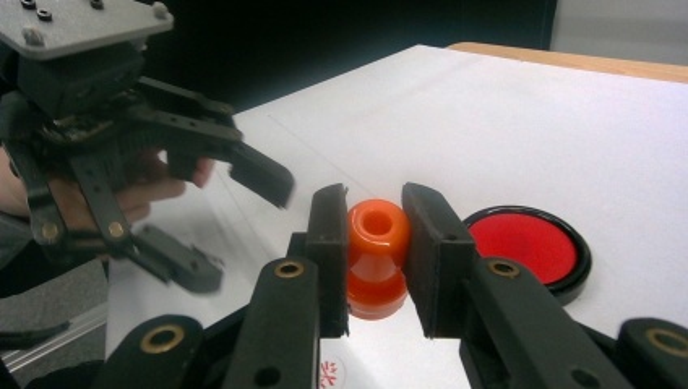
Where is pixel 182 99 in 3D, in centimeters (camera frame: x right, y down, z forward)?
(-9.4, -5.5, 20.5)

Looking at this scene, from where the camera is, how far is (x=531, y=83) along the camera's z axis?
384 millimetres

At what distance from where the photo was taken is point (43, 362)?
3.620 ft

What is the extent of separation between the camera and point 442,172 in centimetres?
28.3

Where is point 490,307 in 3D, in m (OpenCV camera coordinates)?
(0.026, 0.020, 0.062)

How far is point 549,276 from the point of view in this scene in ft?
0.564

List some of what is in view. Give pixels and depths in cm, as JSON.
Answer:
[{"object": "orange stamp", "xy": [375, 256], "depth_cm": 9.2}]

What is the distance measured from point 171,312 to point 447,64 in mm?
442

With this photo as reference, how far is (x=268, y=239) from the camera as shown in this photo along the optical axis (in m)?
0.259

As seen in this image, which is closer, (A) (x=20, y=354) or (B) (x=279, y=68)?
(B) (x=279, y=68)

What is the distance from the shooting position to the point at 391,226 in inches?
3.71

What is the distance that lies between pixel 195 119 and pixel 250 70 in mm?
353

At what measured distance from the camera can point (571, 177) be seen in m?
0.247

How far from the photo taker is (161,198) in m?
0.234

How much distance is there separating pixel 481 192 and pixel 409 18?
548mm

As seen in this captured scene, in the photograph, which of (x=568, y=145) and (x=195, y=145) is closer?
(x=195, y=145)

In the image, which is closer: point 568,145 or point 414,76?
point 568,145
